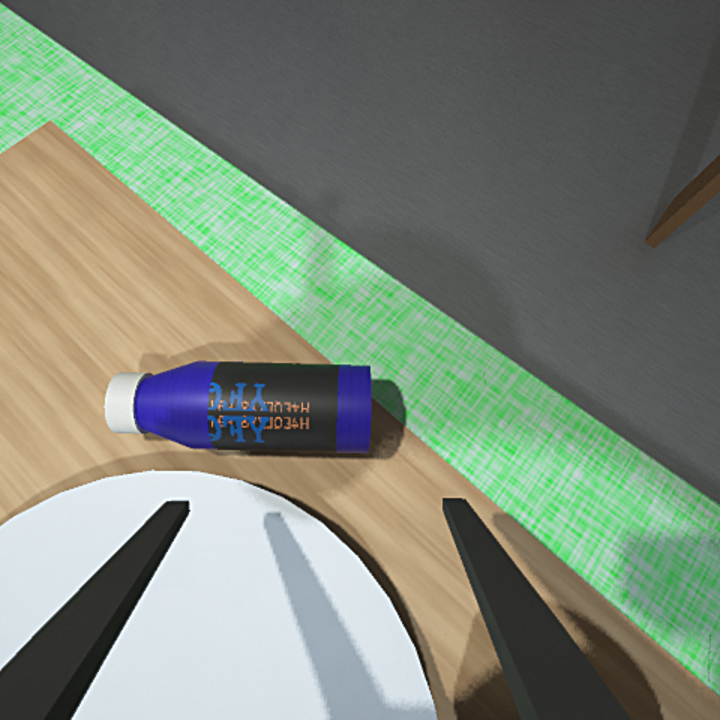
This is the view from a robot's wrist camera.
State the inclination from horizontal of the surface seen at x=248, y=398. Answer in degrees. 4
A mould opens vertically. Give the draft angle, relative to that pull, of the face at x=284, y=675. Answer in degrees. 89
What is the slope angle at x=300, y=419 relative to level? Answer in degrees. 28
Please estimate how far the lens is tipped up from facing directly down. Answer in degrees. 20
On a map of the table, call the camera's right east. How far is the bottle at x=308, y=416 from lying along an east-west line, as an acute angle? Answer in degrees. 1
